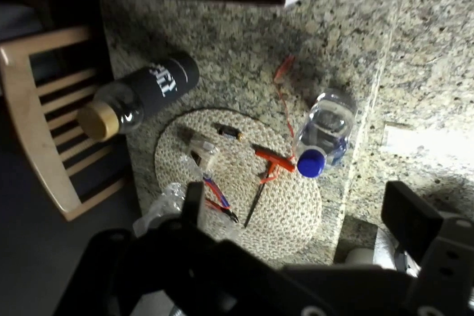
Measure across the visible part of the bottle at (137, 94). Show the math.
Real size: about 6.6 cm
Opposite edges: (128, 75), (149, 117)
Size in pixels = sqrt((149 - 128)^2 + (117 - 75)^2) = 47 px
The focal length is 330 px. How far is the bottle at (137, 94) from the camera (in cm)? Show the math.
Depth = focal length * real size / size in pixels = 330 * 6.6 / 47 = 46.3 cm
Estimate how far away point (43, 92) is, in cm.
74.4
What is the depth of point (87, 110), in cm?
42.0
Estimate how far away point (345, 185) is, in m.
0.586
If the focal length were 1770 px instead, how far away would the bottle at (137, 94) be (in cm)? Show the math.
Depth = focal length * real size / size in pixels = 1770 * 6.6 / 47 = 248.6 cm
